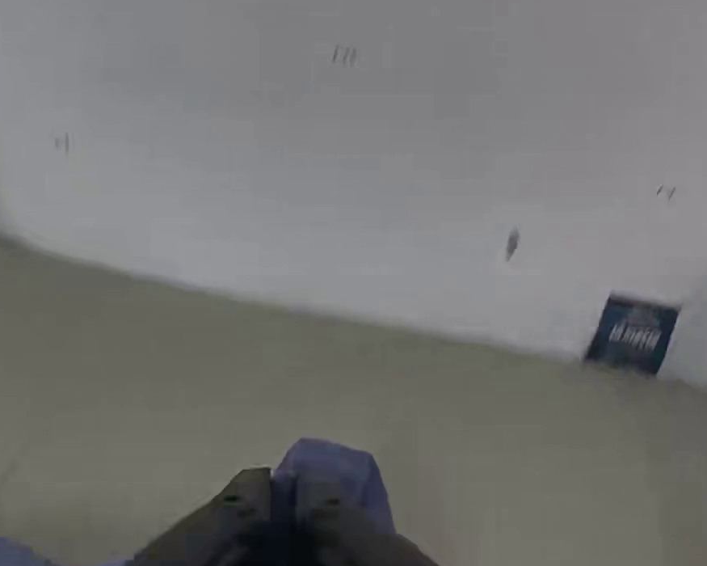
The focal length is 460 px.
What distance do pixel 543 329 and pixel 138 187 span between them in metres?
0.89

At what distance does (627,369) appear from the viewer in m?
0.83

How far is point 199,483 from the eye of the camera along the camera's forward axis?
19.52 inches

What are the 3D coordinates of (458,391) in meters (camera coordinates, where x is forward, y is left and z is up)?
(0.719, -0.171, -0.173)

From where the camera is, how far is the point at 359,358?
77.4 cm

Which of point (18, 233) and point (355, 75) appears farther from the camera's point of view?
point (18, 233)

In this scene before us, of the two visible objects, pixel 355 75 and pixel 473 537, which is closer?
pixel 473 537

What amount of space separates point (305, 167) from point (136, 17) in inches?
17.92

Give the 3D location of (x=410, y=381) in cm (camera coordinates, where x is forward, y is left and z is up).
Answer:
(73.4, -9.4, -15.8)

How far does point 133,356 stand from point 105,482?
0.26 metres

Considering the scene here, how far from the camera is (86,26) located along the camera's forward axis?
0.74 meters

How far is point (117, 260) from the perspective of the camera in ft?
3.21

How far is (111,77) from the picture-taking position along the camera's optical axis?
2.583 ft

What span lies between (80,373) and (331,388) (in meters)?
0.40

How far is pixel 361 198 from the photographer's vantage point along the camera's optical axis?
2.707 feet

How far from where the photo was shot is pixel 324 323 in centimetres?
85.9

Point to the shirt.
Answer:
(330, 473)
